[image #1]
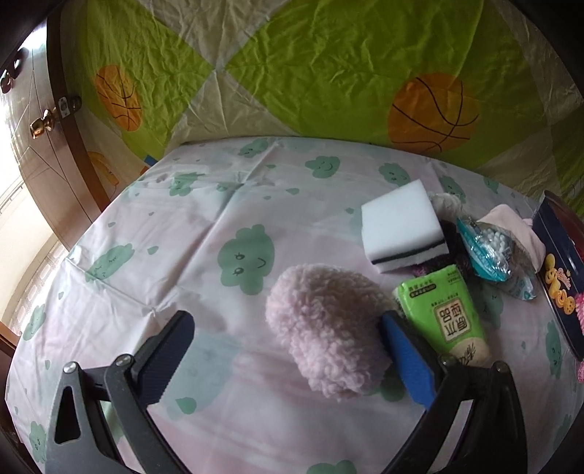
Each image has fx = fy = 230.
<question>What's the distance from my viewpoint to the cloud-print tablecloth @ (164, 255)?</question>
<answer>It's 7.1 inches away.</answer>
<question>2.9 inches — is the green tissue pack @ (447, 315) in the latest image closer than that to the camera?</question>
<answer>No.</answer>
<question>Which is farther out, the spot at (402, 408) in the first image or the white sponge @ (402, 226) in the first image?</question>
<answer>It would be the white sponge @ (402, 226) in the first image.</answer>
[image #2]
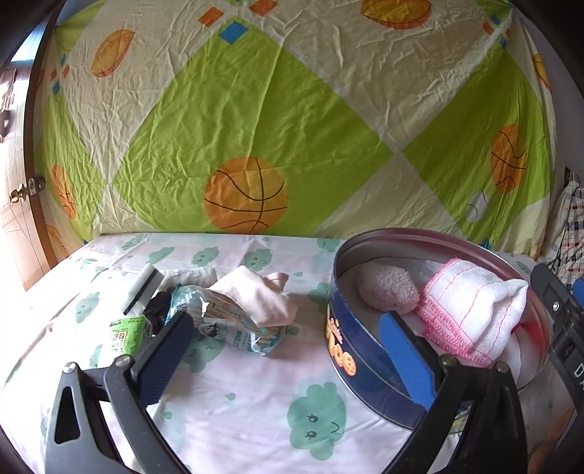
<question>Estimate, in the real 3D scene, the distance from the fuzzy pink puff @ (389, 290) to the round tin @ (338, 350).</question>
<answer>Estimated: 3.5 inches.</answer>
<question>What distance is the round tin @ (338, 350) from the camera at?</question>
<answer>Estimated at 6.5 inches.</answer>
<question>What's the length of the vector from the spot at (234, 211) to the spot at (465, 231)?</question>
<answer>About 18.3 inches, straight-line.</answer>
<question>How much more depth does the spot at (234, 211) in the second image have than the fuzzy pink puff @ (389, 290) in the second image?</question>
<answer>Depth difference is 6.6 inches.</answer>
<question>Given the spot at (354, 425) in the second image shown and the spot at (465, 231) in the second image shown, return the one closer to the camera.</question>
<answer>I'd say the spot at (354, 425) in the second image shown.</answer>
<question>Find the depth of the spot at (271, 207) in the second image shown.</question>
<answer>14.7 inches from the camera.</answer>
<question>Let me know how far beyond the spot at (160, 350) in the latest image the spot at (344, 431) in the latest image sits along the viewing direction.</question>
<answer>Something like 1.8 inches.</answer>
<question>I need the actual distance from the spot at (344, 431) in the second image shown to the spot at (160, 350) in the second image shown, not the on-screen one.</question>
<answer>They're about 5.4 inches apart.</answer>
